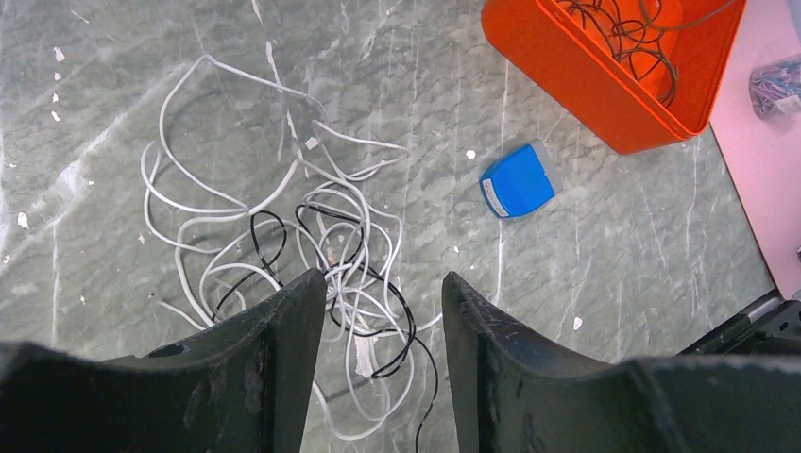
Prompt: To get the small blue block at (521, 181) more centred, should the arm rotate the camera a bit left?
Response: no

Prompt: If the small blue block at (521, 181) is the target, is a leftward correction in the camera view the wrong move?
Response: yes

